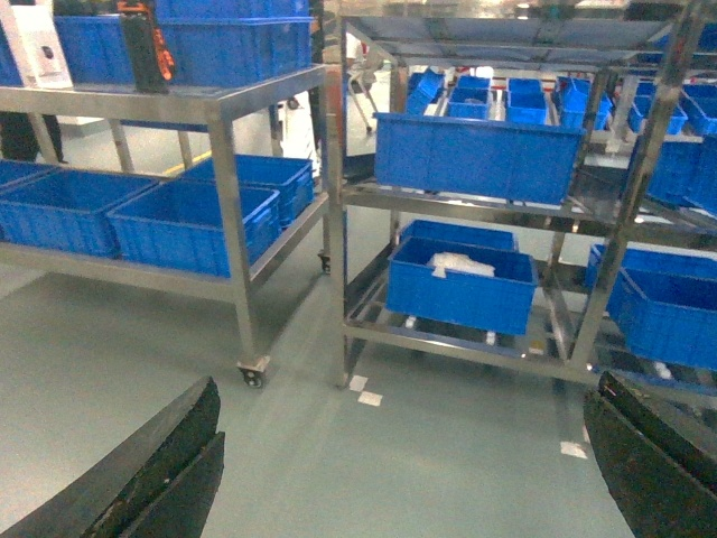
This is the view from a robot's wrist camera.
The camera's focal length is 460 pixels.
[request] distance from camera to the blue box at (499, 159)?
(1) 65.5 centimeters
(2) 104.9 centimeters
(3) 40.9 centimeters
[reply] 2
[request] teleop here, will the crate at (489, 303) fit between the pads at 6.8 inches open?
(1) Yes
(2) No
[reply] 2
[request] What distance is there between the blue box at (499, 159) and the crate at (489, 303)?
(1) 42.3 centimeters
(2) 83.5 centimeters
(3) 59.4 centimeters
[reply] 1
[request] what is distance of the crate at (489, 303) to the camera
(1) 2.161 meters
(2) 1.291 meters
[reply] 2
